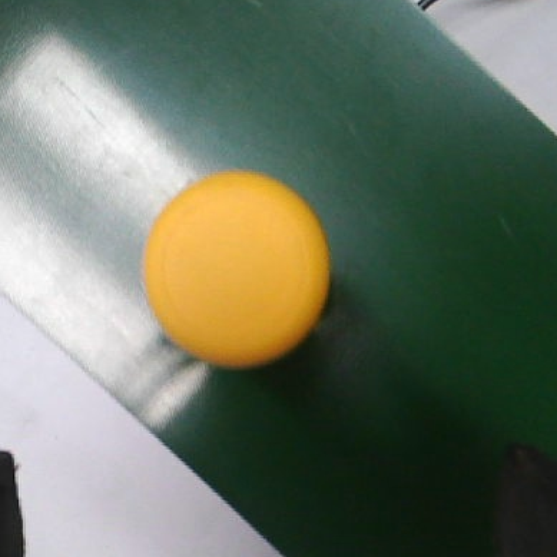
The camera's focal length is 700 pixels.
**Find the distance between the yellow button and the camera. (Unit: cm)**
about 11.4 cm

**Does the width of the yellow button exceed 2 cm? (yes/no)**
yes

